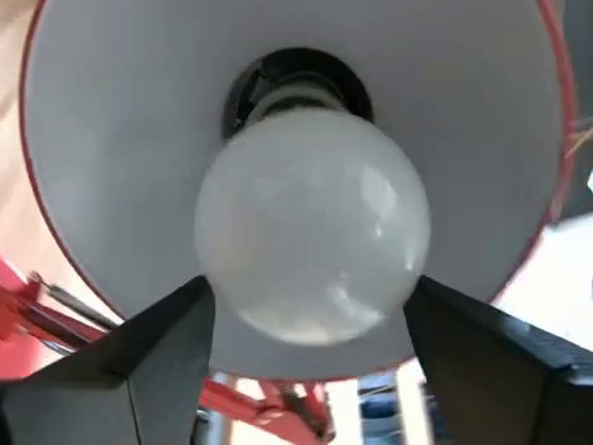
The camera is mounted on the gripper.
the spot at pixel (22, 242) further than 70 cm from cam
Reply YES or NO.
NO
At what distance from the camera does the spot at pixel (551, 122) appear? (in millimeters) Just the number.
99
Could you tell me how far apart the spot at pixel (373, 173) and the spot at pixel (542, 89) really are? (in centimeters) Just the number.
4.7
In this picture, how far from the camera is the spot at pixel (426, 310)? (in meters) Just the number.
0.093
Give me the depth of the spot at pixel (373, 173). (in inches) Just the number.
3.4
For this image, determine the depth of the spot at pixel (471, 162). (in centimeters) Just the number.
11.6
